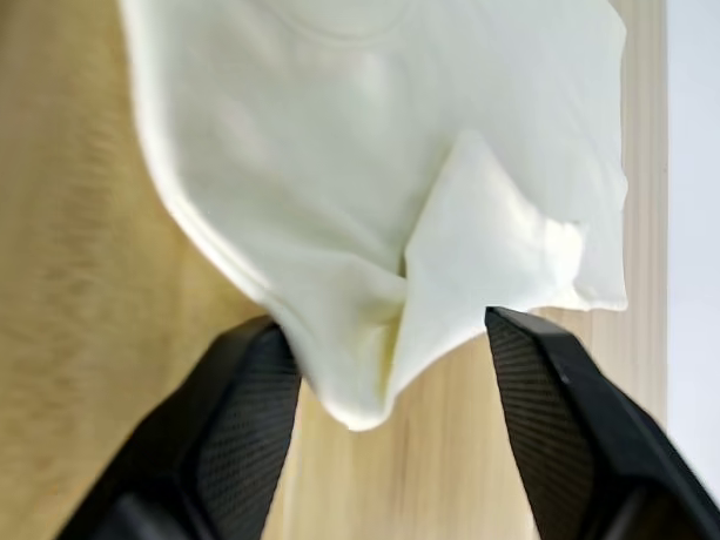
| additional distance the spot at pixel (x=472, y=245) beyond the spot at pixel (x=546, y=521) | 11.0 centimeters. |
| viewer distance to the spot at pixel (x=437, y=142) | 16.1 centimeters. |
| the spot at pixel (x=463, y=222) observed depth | 17.0 centimeters. |
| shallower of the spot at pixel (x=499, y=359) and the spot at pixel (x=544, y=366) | The spot at pixel (x=544, y=366). |
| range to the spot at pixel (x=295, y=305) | 8.3 centimeters. |
